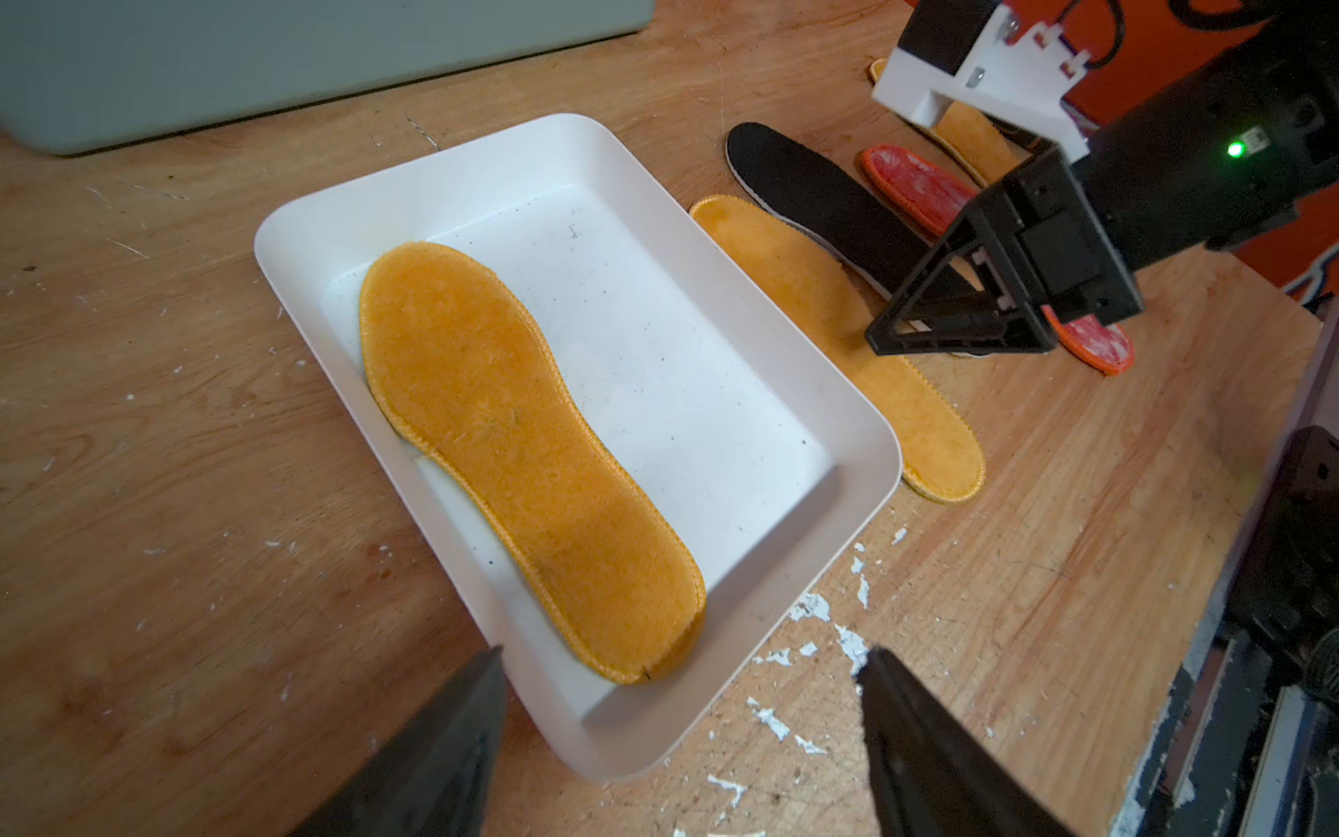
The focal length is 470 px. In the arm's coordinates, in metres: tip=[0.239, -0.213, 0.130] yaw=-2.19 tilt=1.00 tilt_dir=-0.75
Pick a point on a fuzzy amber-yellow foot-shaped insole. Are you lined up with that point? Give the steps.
Fuzzy amber-yellow foot-shaped insole: pixel (467, 385)
Spot straight below the gripper: (623, 680)
Offset right in the picture ≈ -0.081 m
Offset up in the picture ≈ 0.114 m
Picture right, in the arm's axes = (cos(yaw), sin(yaw)) = (cos(-2.19), sin(-2.19)) = (-0.580, -0.814)
Picture up, in the arm's axes = (-sin(yaw), cos(yaw)) = (0.814, -0.580)
Move = offset right × picture right + offset up × picture up = -0.081 × (-0.580, -0.814) + 0.114 × (0.814, -0.580) = (0.140, 0.000) m
New position = tip + move = (0.239, -0.213) + (0.140, 0.000) = (0.379, -0.213) m
Length of the move = √(0.140² + 0.000²) = 0.140 m
Lined up (within 0.02 m)? 0.140 ≥ 0.02, so no
